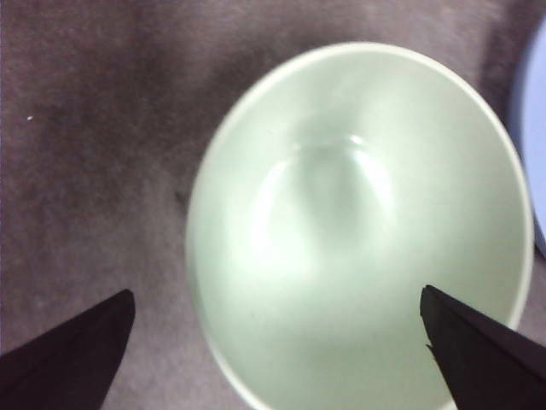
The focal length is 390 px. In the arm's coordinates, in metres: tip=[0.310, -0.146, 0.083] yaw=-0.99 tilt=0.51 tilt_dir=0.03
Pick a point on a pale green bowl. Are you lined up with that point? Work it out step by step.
Pale green bowl: pixel (359, 183)
Going straight down, the gripper lands at: (251, 281)
Gap right in the picture ≈ 0.056 m
Gap up in the picture ≈ 0.046 m
Picture right, in the arm's axes = (cos(yaw), sin(yaw)) = (cos(-0.99), sin(-0.99)) = (0.549, -0.836)
Picture up, in the arm's axes = (-sin(yaw), cos(yaw)) = (0.836, 0.549)
Move = gap right · picture right + gap up · picture up = 0.056 · (0.549, -0.836) + 0.046 · (0.836, 0.549) = (0.069, -0.022) m
New position = tip + move = (0.310, -0.146) + (0.069, -0.022) = (0.379, -0.168) m
Length of the move = √(0.069² + (-0.022)²) = 0.072 m
Lined up (within 0.02 m)? 0.072 ≥ 0.02, so no
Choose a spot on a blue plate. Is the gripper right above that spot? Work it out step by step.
Blue plate: pixel (527, 104)
Going straight down, the gripper lands at: (251, 281)
Gap right in the picture ≈ 0.142 m
Gap up in the picture ≈ 0.086 m
Picture right, in the arm's axes = (cos(yaw), sin(yaw)) = (cos(-0.99), sin(-0.99)) = (0.549, -0.836)
Picture up, in the arm's axes = (-sin(yaw), cos(yaw)) = (0.836, 0.549)
Move = gap right · picture right + gap up · picture up = 0.142 · (0.549, -0.836) + 0.086 · (0.836, 0.549) = (0.150, -0.071) m
New position = tip + move = (0.310, -0.146) + (0.150, -0.071) = (0.460, -0.217) m
Length of the move = √(0.150² + (-0.071)²) = 0.166 m
Lined up (within 0.02 m)? 0.166 ≥ 0.02, so no
